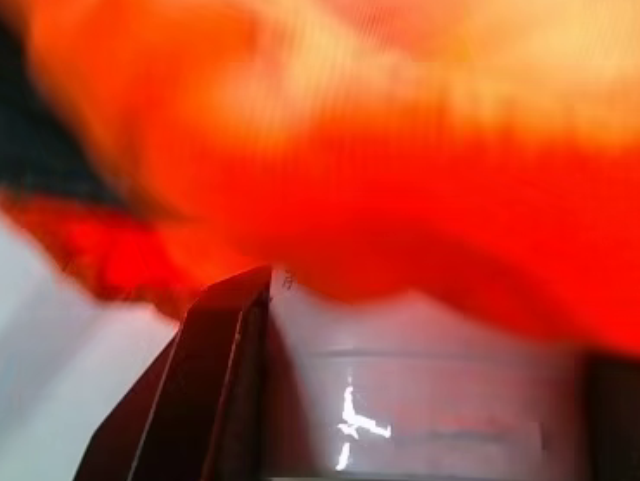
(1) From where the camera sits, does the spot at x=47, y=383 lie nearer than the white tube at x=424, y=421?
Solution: Nope.
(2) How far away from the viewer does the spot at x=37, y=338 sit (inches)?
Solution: 5.1 inches.
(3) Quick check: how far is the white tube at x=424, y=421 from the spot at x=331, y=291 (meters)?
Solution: 0.017 meters.
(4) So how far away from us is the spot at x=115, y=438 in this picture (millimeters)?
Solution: 64 millimeters.
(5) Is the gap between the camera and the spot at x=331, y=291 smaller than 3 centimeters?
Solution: Nope.
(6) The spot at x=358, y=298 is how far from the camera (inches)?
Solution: 3.0 inches.
